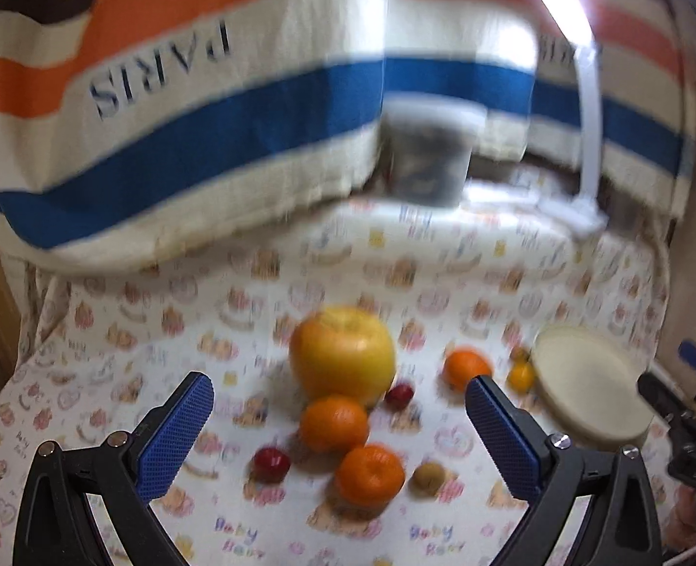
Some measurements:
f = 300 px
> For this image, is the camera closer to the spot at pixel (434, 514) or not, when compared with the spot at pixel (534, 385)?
Yes.
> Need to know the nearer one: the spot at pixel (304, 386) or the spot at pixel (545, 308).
The spot at pixel (304, 386).
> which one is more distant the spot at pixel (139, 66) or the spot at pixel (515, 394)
The spot at pixel (515, 394).
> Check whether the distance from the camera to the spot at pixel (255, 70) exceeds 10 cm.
Yes.
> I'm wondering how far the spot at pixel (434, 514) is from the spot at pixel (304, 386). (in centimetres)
14.4 cm.
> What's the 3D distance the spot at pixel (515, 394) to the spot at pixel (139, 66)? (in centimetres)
45.7 cm.
